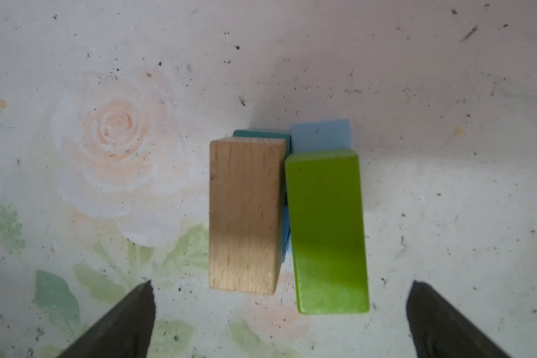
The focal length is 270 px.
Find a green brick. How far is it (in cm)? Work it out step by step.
Location: (322, 173)
Endpoints: (291, 236), (363, 230)
Span in pixels = √((363 - 291)² + (236 - 230)²) = 72 px
Real span ≈ 2.9 cm
Distance from the camera = focal length · real span / span in pixels = 270 · 2.9 / 72 = 10.9 cm
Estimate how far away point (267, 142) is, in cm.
10.9
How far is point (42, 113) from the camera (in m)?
0.186
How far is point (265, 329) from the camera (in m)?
0.178
